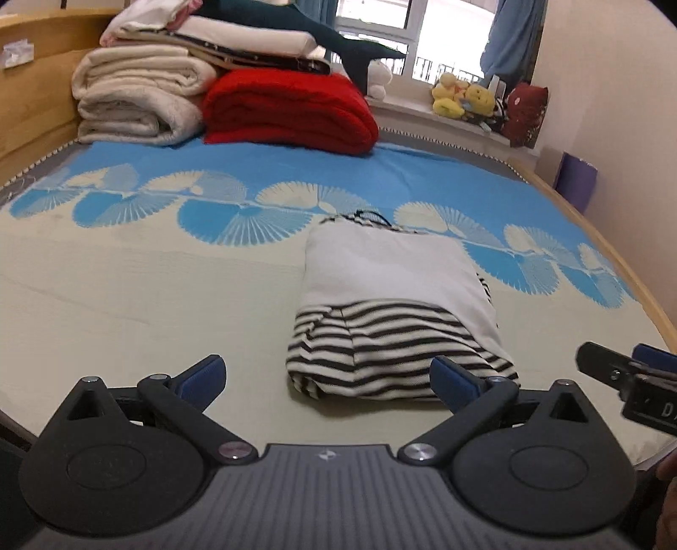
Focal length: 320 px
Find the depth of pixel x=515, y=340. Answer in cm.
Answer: 42.8 cm
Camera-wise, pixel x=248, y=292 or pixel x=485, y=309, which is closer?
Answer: pixel x=485, y=309
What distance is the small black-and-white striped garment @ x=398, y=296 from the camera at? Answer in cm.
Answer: 34.9 cm
